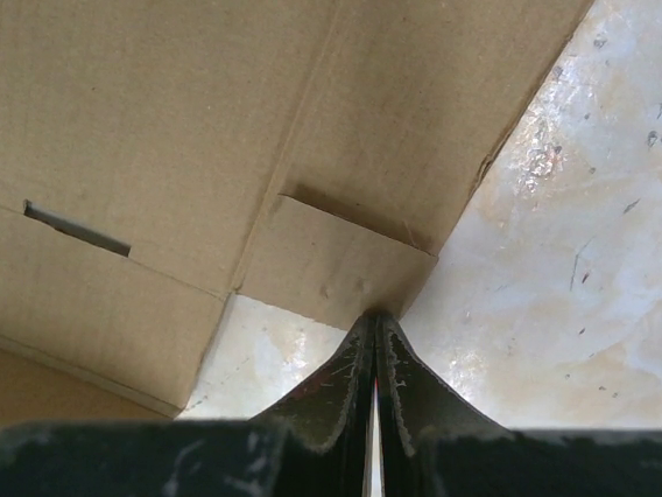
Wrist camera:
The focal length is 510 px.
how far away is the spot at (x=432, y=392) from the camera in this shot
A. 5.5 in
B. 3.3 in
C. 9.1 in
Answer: B
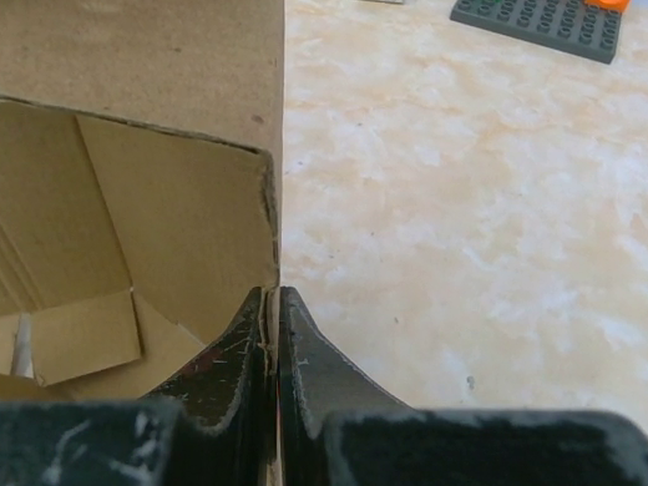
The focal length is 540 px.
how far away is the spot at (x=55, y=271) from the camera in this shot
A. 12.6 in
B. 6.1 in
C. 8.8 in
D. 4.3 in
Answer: C
